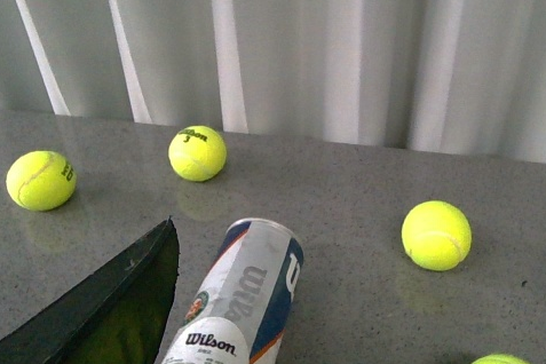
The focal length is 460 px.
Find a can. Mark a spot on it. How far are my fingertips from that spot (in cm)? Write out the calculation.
Where the fingertips would meet: pixel (359, 236), depth ≈ 10.0 cm
Can: pixel (220, 359), depth ≈ 28.7 cm
Forward = object depth - fingertip depth = 28.7 - 10.0 = 18.7 cm
Right of the fingertips ≈ -7.3 cm
Down from the fingertips ≈ 12.1 cm
Distance = sqrt(forward^2 + right^2 + down^2) = sqrt(18.7^2 + (-7.3)^2 + 12.1^2) = 23.4 cm
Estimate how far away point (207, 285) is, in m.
0.34
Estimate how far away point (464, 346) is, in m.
0.39
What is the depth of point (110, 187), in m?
0.57
